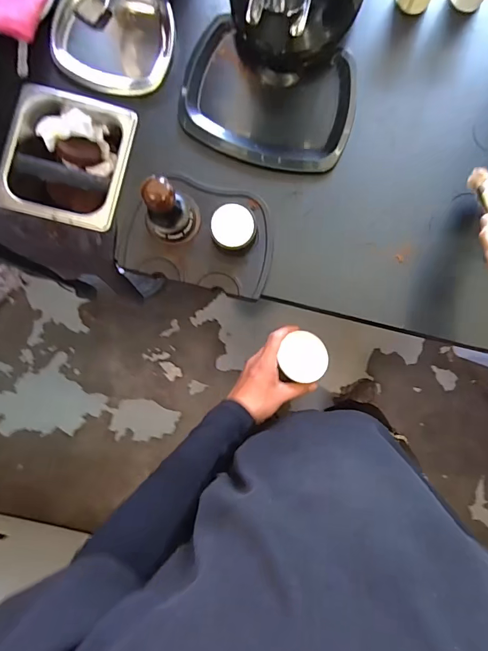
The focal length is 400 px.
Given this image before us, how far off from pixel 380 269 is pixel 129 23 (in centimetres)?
56.6

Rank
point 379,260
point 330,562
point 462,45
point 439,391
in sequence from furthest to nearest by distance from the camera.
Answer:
point 439,391
point 462,45
point 379,260
point 330,562

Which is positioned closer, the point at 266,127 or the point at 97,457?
the point at 266,127

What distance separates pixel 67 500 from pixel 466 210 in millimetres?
1496

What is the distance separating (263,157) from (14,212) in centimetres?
35.5

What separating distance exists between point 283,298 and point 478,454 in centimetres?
129.2

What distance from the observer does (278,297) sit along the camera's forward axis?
0.59 m

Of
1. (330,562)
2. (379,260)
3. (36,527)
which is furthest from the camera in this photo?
(36,527)

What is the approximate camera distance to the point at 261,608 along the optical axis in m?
0.21

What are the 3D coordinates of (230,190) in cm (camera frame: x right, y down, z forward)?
(-1.5, -19.0, 59.5)

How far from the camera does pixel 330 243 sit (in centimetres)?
59.3

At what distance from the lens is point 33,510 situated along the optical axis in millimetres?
1406

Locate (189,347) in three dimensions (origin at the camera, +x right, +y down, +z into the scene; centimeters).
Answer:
(-19.7, 8.8, 152.6)

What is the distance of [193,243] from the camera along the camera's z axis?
1.948 ft

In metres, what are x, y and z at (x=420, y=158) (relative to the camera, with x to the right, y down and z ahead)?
(0.261, -0.242, 0.584)

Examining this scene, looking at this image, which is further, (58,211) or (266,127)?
(266,127)

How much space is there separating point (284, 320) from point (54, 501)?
1037mm

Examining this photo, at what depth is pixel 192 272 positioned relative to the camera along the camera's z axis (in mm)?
583

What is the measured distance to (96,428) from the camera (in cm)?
148.8

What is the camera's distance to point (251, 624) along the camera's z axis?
8.02 inches

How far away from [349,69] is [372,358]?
1.07m

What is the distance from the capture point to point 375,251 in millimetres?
587

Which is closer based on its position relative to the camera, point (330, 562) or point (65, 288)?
point (330, 562)
